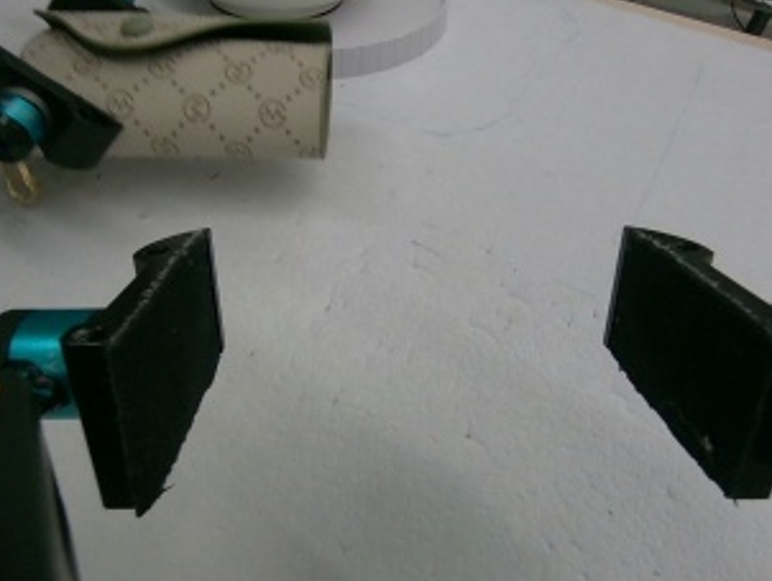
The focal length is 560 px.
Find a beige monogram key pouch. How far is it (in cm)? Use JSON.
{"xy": [210, 83], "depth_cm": 17.6}
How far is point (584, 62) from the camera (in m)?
0.30
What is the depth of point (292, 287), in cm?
18.2
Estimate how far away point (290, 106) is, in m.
0.18
